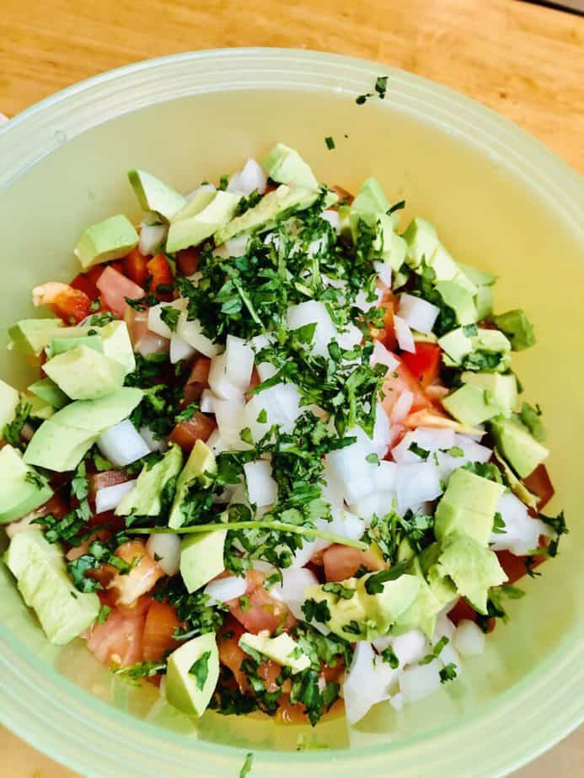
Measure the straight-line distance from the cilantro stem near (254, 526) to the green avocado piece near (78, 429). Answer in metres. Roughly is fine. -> 0.06 metres
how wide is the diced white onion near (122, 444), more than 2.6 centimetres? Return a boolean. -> false
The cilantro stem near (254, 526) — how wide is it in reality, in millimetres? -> 2 millimetres
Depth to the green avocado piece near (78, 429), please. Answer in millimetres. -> 334 millimetres
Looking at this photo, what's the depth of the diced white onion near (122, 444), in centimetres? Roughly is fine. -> 34 centimetres
